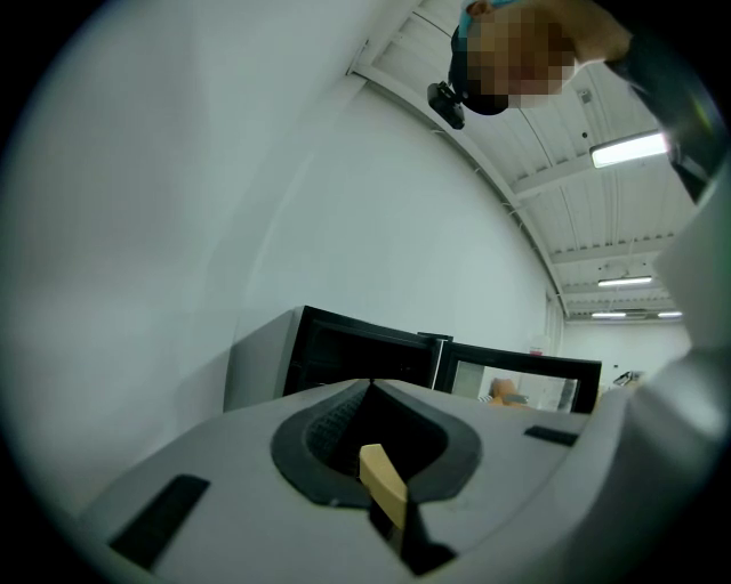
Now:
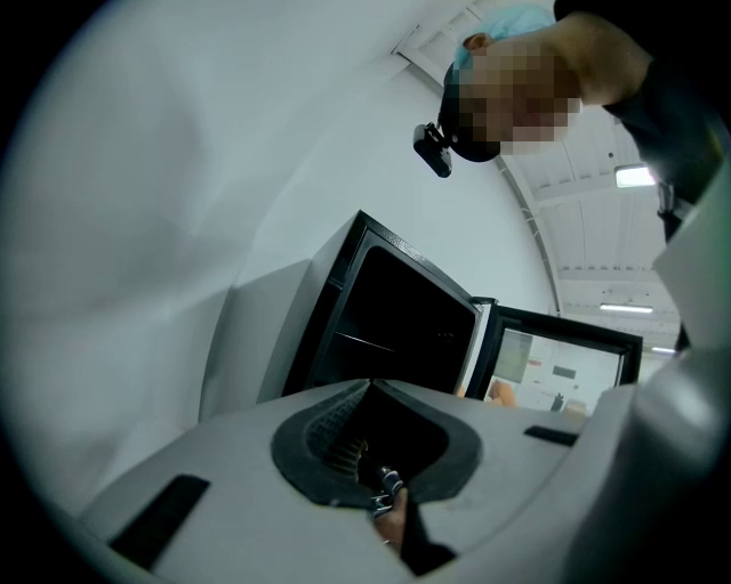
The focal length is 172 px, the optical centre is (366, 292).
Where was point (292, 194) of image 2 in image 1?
[267, 256]
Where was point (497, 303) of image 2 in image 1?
[450, 341]
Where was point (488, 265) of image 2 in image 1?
[470, 270]
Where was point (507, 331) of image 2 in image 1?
[461, 363]
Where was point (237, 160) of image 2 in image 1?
[213, 237]
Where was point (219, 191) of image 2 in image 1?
[206, 269]
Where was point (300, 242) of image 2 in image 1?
[282, 298]
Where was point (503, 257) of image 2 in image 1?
[486, 257]
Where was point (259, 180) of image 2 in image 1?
[237, 252]
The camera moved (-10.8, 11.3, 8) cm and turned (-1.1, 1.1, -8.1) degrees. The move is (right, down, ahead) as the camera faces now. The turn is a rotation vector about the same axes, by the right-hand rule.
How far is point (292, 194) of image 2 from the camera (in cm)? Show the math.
Match in image 1: (267, 256)
Lens distortion: too large to triangulate
Depth ≈ 45.3 cm
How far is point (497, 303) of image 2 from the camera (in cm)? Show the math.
Match in image 1: (450, 341)
Lens distortion: too large to triangulate
Depth ≈ 33.5 cm
